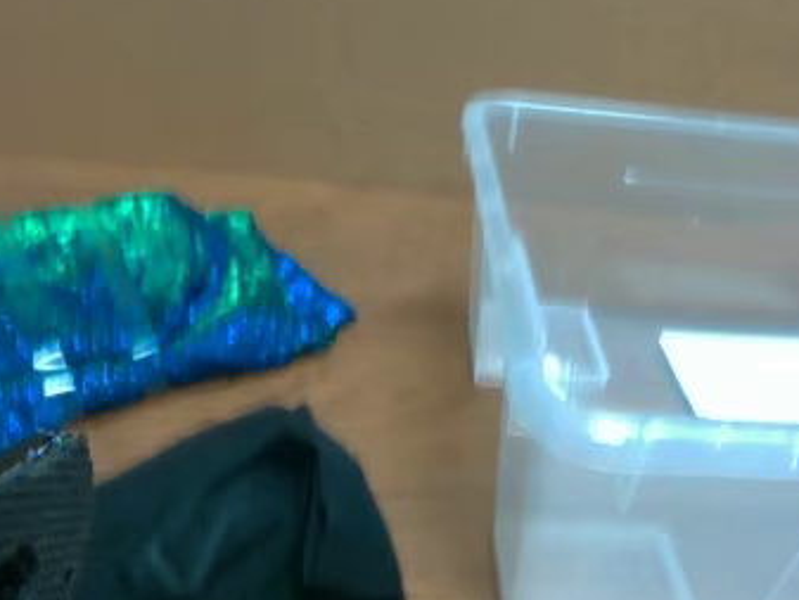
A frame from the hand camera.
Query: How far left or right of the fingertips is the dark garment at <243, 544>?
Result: 7.6 cm left.
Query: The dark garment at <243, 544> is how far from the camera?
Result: 27.2 cm.
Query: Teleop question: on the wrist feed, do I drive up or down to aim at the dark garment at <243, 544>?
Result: Down.
